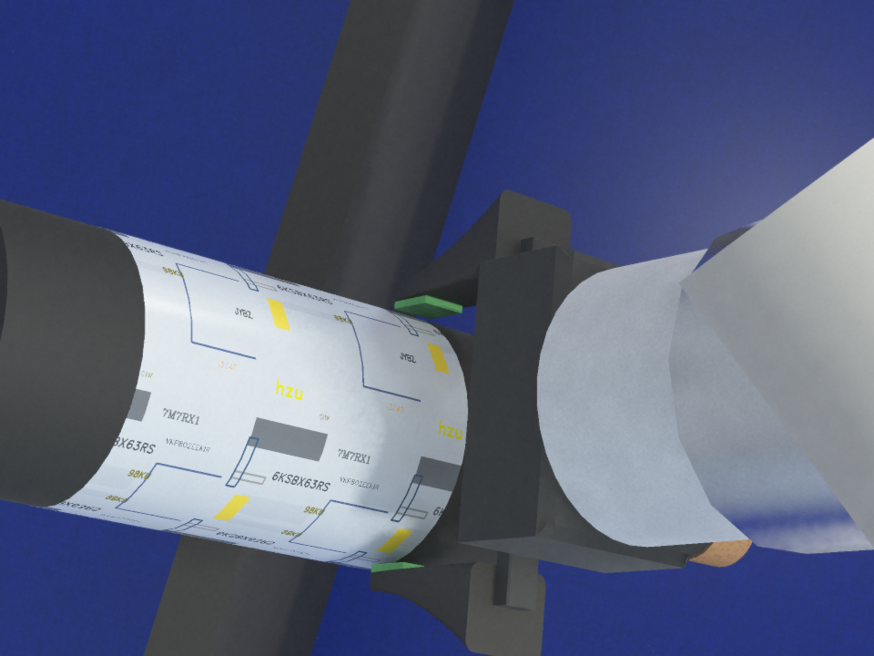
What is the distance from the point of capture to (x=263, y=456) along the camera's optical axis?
22.93 inches

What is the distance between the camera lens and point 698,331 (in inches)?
19.98

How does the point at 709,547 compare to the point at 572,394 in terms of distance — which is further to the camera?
the point at 709,547

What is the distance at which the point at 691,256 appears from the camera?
0.542 meters

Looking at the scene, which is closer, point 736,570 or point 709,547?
point 709,547

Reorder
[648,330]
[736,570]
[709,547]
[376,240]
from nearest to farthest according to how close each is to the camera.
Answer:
[648,330], [709,547], [376,240], [736,570]

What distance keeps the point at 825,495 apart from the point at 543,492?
89mm

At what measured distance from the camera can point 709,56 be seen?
1787mm

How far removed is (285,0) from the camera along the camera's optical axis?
5.873 feet

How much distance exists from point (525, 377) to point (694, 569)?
47.87 inches

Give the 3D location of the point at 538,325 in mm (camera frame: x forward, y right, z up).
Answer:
(569, 26, 1)

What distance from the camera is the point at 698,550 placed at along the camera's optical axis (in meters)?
0.727

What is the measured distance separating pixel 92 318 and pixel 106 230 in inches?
1.52

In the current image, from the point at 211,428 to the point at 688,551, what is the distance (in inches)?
8.50

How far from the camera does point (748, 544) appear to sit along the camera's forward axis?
0.734 metres

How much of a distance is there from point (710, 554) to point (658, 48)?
1104mm

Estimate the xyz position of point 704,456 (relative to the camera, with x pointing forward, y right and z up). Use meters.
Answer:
(0.508, 0.062, -0.030)

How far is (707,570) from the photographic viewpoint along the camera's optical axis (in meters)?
1.757

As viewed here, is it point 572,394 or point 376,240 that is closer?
point 572,394

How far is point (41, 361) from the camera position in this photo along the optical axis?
1.762 ft

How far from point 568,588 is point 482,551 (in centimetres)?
112.6

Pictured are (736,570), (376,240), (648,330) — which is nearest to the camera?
(648,330)

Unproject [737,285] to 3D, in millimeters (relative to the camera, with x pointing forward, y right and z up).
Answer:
(461, 63, 9)
